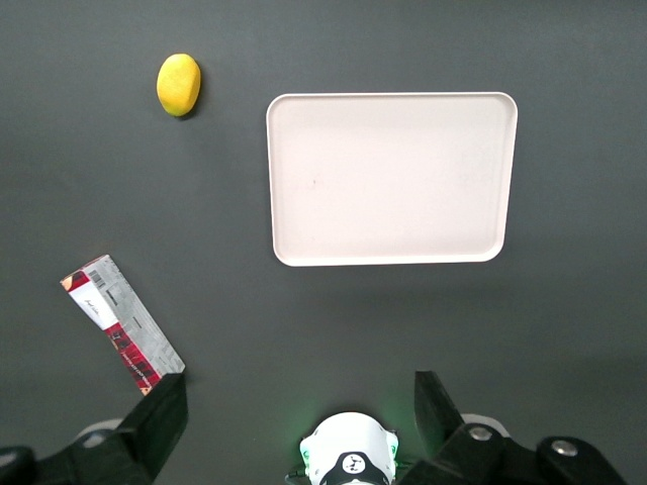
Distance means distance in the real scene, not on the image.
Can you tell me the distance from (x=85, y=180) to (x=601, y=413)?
98.5 cm

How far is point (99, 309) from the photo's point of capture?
1.853 feet

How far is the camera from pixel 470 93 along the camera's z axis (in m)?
0.569

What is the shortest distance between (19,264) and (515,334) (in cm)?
83.6

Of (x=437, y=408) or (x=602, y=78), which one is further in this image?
(x=602, y=78)

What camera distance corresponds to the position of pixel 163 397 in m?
0.129

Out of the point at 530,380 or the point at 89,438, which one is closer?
the point at 89,438

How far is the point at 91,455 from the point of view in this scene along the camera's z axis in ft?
0.319

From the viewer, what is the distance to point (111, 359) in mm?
685

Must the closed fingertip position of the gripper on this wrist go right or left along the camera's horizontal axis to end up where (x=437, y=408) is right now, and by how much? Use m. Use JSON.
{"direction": "right", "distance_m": 0.046}

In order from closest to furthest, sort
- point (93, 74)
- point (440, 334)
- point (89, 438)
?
1. point (89, 438)
2. point (93, 74)
3. point (440, 334)

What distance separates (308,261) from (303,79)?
27.7 centimetres

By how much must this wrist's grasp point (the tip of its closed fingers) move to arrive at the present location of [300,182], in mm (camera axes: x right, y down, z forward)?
(-28, -154, 445)

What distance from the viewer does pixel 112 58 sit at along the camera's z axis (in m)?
0.550

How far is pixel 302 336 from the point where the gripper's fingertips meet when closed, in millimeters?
531

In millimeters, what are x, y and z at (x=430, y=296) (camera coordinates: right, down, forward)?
(176, 83, 664)

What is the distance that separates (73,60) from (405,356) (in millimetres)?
692

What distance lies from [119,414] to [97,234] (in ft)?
1.122

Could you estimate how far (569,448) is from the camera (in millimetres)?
94

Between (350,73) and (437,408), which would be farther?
(350,73)

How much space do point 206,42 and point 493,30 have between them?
1.329 feet

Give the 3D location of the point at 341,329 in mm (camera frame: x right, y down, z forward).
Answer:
(26, 143, 682)

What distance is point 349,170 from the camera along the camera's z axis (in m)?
0.604

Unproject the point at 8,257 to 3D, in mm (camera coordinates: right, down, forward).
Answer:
(-509, 15, 625)

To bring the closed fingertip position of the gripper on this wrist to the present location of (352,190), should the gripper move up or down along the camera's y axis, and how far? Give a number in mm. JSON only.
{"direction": "up", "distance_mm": 142}

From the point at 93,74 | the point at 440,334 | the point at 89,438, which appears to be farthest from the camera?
the point at 440,334

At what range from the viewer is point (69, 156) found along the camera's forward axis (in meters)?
0.585
